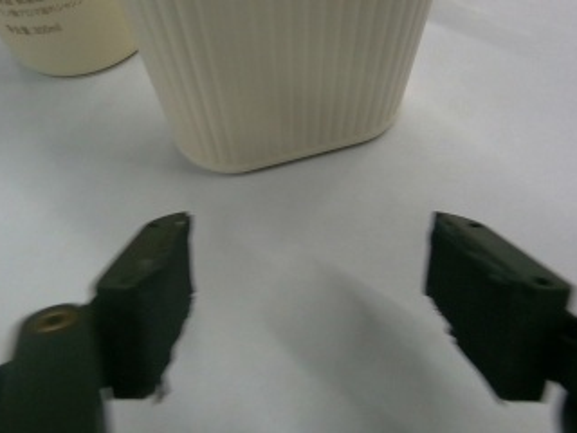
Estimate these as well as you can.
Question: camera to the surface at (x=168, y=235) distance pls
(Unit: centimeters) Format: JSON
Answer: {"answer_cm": 8.5}

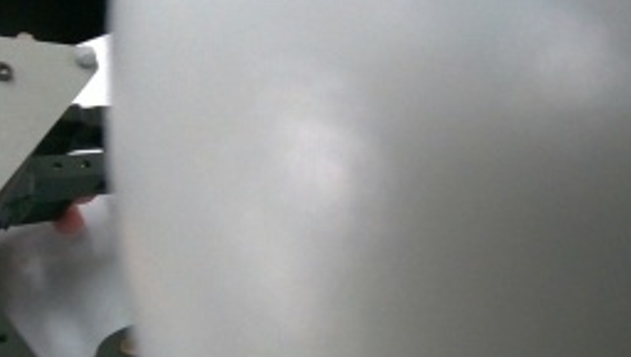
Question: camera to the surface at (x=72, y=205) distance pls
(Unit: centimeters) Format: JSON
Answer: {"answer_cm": 24.5}

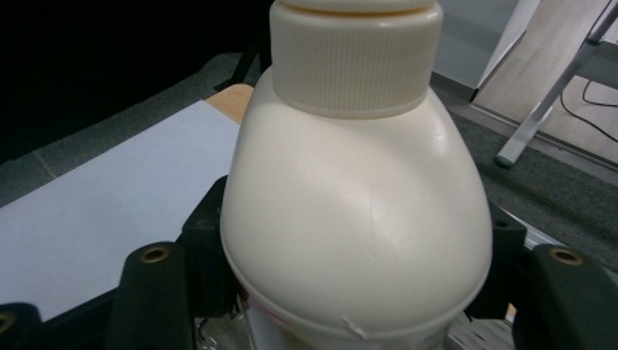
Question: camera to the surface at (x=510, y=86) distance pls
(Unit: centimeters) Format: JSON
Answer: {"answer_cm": 158.2}

